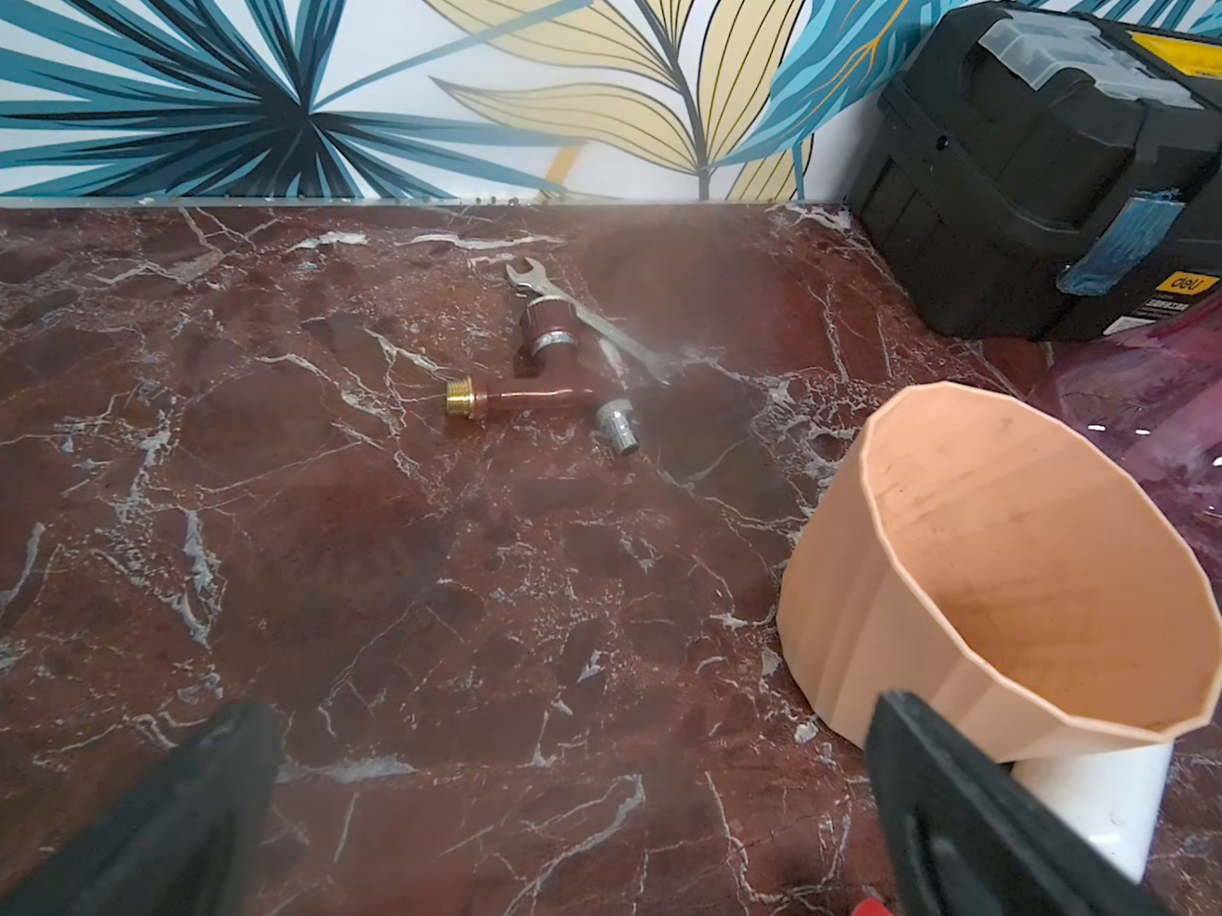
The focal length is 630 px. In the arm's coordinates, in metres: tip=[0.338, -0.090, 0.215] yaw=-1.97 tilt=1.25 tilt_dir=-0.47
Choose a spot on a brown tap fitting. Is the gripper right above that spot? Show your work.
Brown tap fitting: at (565, 385)
Going straight down, the gripper lands at: (461, 896)
Gap right in the picture ≈ 0.037 m
Gap up in the picture ≈ 0.227 m
Picture right, in the arm's axes = (cos(yaw), sin(yaw)) = (cos(-1.97), sin(-1.97)) = (-0.389, -0.921)
Picture up, in the arm's axes = (-sin(yaw), cos(yaw)) = (0.921, -0.389)
Move = gap right · picture right + gap up · picture up = 0.037 · (-0.389, -0.921) + 0.227 · (0.921, -0.389) = (0.195, -0.122) m
New position = tip + move = (0.338, -0.090) + (0.195, -0.122) = (0.533, -0.212) m
Distance to move = √(0.195² + (-0.122)²) = 0.230 m
Lined up (within 0.02 m)? 0.230 ≥ 0.02, so no
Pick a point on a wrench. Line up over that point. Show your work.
Wrench: at (615, 335)
Going straight down, the gripper lands at: (461, 896)
Gap right in the picture ≈ 0.074 m
Gap up in the picture ≈ 0.291 m
Picture right, in the arm's axes = (cos(yaw), sin(yaw)) = (cos(-1.97), sin(-1.97)) = (-0.389, -0.921)
Picture up, in the arm's axes = (-sin(yaw), cos(yaw)) = (0.921, -0.389)
Move = gap right · picture right + gap up · picture up = 0.074 · (-0.389, -0.921) + 0.291 · (0.921, -0.389) = (0.239, -0.181) m
New position = tip + move = (0.338, -0.090) + (0.239, -0.181) = (0.577, -0.271) m
Distance to move = √(0.239² + (-0.181)²) = 0.300 m
Lined up to begin with (within 0.02 m)? 0.300 ≥ 0.02, so no
